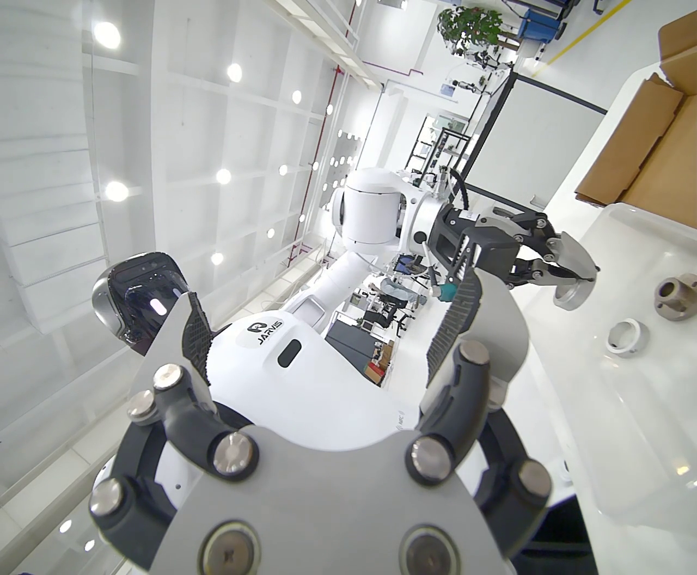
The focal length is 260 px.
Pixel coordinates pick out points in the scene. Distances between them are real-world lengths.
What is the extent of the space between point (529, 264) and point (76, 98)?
4.423m

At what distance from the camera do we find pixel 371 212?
328 millimetres

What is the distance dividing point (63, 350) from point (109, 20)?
178.02 inches

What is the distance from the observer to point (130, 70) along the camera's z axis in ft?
9.766

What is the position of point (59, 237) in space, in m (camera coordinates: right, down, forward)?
(-3.566, -0.533, 3.279)

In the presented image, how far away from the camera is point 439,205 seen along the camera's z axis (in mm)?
286

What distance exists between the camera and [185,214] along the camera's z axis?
4510mm

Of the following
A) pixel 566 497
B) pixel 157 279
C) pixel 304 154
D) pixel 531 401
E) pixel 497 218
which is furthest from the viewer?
pixel 304 154

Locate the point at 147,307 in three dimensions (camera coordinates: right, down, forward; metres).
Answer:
(-0.361, 0.057, 0.504)

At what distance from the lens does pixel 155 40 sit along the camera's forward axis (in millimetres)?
2971

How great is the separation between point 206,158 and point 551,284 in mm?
5133

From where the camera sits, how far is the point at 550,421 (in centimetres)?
37.5

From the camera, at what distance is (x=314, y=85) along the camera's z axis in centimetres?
567.8

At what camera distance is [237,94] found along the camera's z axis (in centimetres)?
425.6

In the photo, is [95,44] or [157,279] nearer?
[157,279]

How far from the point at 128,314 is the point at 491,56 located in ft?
20.585

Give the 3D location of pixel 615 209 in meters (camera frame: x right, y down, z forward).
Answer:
(0.348, -0.085, 0.294)

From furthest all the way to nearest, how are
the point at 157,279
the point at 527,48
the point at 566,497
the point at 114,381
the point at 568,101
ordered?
1. the point at 114,381
2. the point at 527,48
3. the point at 568,101
4. the point at 157,279
5. the point at 566,497

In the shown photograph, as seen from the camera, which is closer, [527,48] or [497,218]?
[497,218]

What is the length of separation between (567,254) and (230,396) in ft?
1.471

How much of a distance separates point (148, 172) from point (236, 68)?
84.71 inches

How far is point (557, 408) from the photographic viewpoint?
36.3 centimetres

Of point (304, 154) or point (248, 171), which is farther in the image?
point (304, 154)
